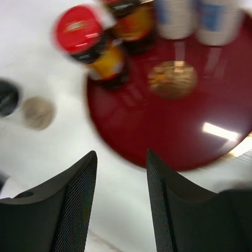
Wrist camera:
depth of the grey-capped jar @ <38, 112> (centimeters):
38.2
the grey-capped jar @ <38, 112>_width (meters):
0.058
